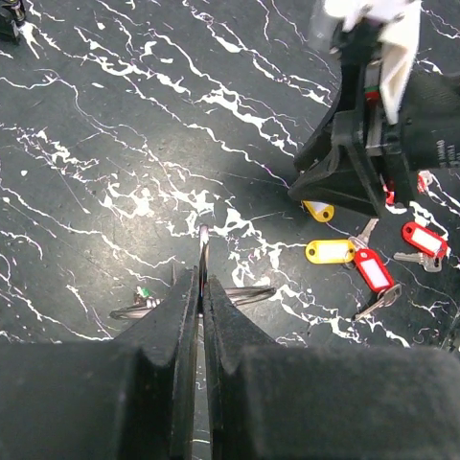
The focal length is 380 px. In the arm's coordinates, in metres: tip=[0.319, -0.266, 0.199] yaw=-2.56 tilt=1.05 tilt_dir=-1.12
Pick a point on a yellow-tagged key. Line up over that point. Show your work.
Yellow-tagged key: at (323, 251)
Spot straight below the gripper: (159, 287)
Offset right in the picture: about 0.150 m
Offset up in the picture: about 0.034 m
Picture right, in the arm's axes = (cos(yaw), sin(yaw)) = (cos(-2.56), sin(-2.56)) = (-0.836, -0.549)
Picture up, in the arm's axes = (-sin(yaw), cos(yaw)) = (0.549, -0.836)
Move = offset right * picture right + offset up * picture up = 0.150 * (-0.836, -0.549) + 0.034 * (0.549, -0.836) = (-0.107, -0.111) m
Goal = tip + move = (0.319, -0.266) + (-0.107, -0.111) = (0.212, -0.377) m
Distance to move = sqrt((-0.107)^2 + (-0.111)^2) = 0.154 m
Already lined up (within 0.02 m)? 0.154 >= 0.02, so no
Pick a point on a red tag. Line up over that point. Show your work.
Red tag: at (368, 263)
Spot straight below the gripper: (159, 287)
Offset right in the picture: about 0.190 m
Offset up in the picture: about 0.023 m
Picture right, in the arm's axes = (cos(yaw), sin(yaw)) = (cos(-2.56), sin(-2.56)) = (-0.836, -0.549)
Picture up, in the arm's axes = (-sin(yaw), cos(yaw)) = (0.549, -0.836)
Move = offset right * picture right + offset up * picture up = 0.190 * (-0.836, -0.549) + 0.023 * (0.549, -0.836) = (-0.146, -0.124) m
Goal = tip + move = (0.319, -0.266) + (-0.146, -0.124) = (0.173, -0.390) m
Distance to move = sqrt((-0.146)^2 + (-0.124)^2) = 0.192 m
Already lined up (within 0.02 m)? 0.192 >= 0.02, so no
